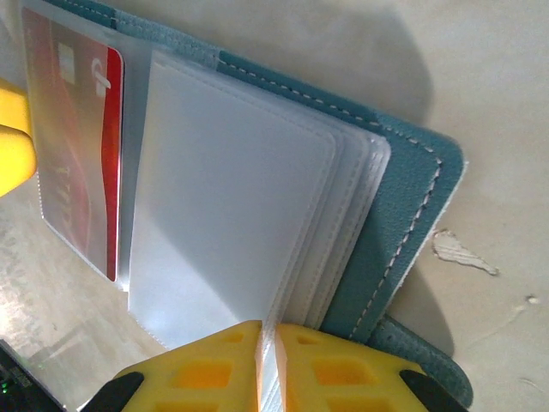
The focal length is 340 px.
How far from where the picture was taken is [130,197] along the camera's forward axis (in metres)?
0.110

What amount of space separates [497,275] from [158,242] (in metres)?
0.090

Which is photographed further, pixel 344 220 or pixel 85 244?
pixel 85 244

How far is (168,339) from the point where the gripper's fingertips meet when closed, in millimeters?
48

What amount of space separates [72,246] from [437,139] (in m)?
0.145

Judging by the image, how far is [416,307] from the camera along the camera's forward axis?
0.239 ft

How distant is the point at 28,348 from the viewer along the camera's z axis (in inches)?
11.84

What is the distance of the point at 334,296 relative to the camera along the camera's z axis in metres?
0.078

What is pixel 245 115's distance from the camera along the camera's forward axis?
75mm

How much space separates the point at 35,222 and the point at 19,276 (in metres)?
0.085

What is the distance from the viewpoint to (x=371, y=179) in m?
0.066

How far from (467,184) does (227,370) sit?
59 mm

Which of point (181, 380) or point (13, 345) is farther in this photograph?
point (13, 345)

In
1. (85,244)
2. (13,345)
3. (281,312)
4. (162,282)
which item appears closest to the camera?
(281,312)

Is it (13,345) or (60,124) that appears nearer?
(60,124)

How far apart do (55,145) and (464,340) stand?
14.3 centimetres

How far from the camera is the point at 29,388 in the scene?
0.319 metres

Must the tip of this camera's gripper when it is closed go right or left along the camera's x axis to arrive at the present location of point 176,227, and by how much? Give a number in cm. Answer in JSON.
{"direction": "left", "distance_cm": 3.0}

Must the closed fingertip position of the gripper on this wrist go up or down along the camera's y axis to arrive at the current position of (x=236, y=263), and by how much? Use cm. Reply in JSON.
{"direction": "up", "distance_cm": 2.1}

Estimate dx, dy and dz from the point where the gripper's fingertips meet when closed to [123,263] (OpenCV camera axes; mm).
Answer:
(-57, -15, 32)

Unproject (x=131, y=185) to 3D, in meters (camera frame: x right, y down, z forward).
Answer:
(-0.046, -0.008, 0.108)

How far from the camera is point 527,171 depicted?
0.181ft

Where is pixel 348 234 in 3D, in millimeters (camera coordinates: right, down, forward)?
(16, 5, 71)

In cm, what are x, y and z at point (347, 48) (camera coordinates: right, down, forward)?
(1.5, -3.2, 6.7)

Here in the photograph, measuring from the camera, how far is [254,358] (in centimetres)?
7.0

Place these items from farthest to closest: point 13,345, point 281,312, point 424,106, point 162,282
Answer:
1. point 13,345
2. point 162,282
3. point 281,312
4. point 424,106

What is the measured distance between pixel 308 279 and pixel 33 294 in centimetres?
25.4
